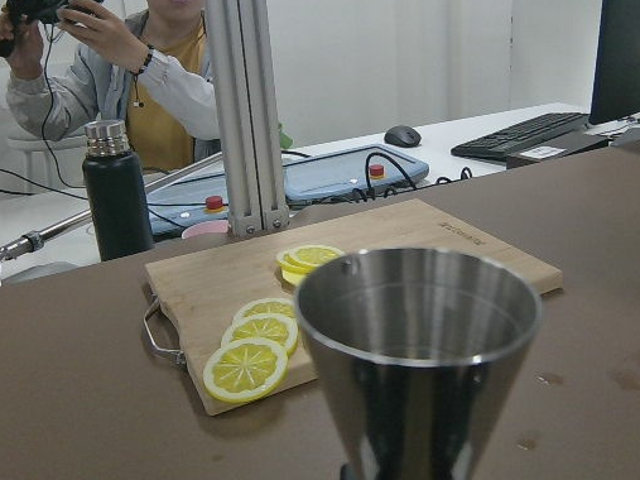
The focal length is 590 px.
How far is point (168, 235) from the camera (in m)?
0.934
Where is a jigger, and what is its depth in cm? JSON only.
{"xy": [418, 335], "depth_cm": 13.4}
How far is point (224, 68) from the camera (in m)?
0.622
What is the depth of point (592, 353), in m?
0.444
